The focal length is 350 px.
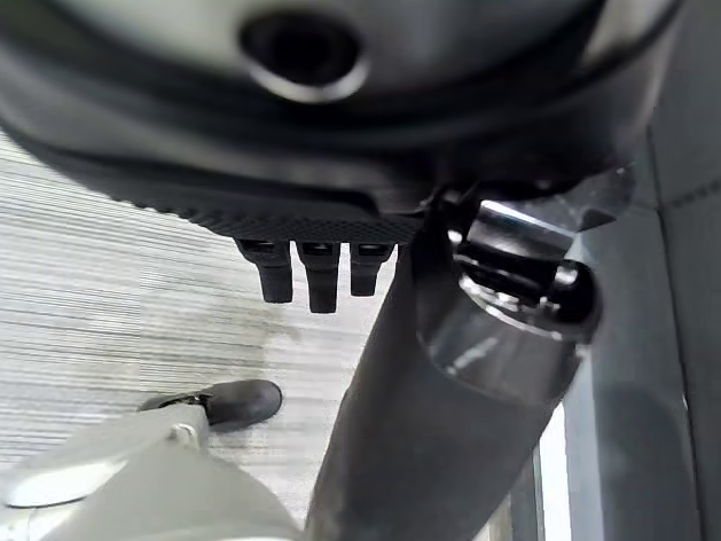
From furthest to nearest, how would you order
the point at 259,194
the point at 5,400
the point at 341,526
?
1. the point at 5,400
2. the point at 341,526
3. the point at 259,194

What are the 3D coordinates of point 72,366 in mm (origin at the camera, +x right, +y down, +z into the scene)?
(-422, 141, 524)

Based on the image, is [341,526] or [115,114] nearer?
[115,114]

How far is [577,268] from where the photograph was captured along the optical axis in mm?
71

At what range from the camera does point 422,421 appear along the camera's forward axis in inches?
2.98

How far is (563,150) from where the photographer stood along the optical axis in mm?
59

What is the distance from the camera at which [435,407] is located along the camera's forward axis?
0.239ft

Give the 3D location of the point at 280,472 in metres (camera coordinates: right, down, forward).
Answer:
(-0.131, 0.332, 0.563)

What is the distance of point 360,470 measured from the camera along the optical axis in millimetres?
92

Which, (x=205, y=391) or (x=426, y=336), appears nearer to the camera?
(x=426, y=336)

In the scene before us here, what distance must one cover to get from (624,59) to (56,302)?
0.692 metres

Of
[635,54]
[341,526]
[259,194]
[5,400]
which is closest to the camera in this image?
[635,54]

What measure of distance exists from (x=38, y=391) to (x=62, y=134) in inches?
25.34

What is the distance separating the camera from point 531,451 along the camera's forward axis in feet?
0.244

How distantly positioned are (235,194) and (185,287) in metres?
0.575

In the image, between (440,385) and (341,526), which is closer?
(440,385)

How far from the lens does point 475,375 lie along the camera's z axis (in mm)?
67

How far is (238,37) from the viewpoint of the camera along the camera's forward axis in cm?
4.5

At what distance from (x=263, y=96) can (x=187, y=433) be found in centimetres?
27.3

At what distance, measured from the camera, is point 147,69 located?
1.91 inches

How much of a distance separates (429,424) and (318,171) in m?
0.058

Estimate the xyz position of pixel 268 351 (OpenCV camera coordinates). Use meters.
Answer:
(-0.155, 0.137, 0.590)

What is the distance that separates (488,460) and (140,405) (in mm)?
608
